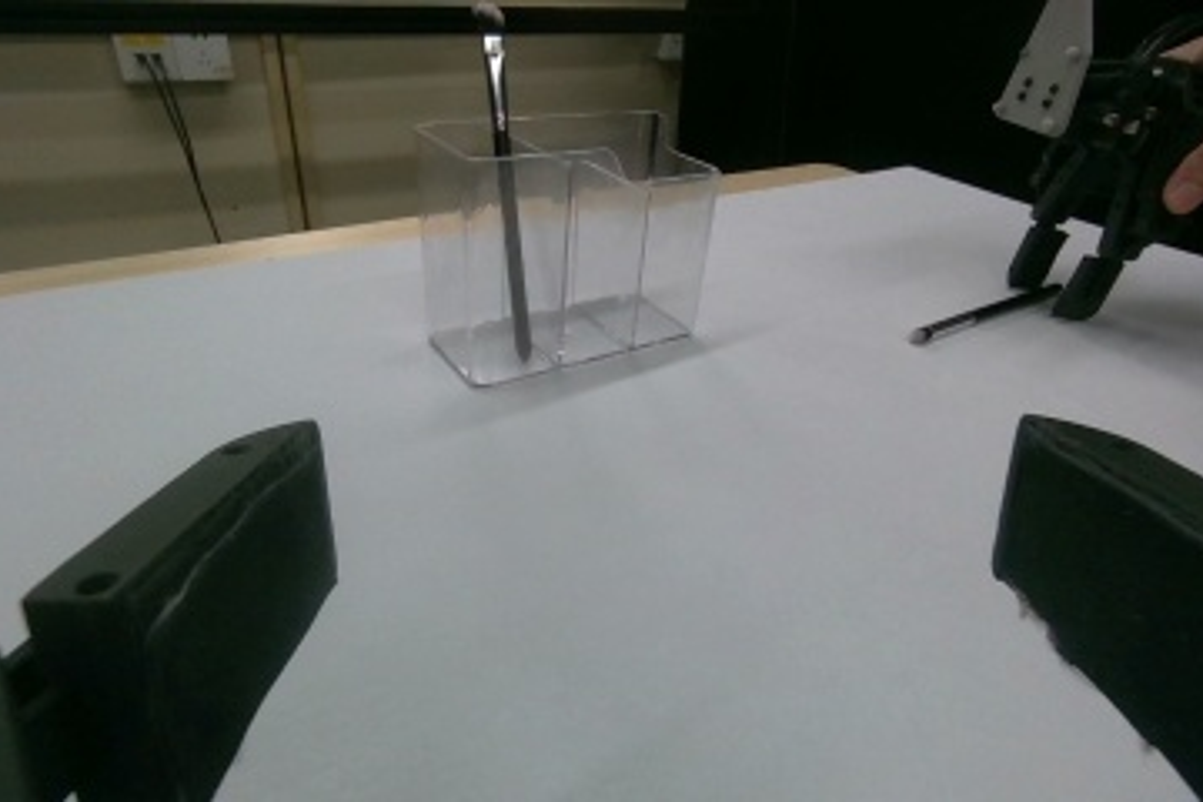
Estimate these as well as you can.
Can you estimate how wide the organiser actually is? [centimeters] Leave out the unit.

13.2

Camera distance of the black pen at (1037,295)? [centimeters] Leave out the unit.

44.3

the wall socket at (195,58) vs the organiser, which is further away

wall socket

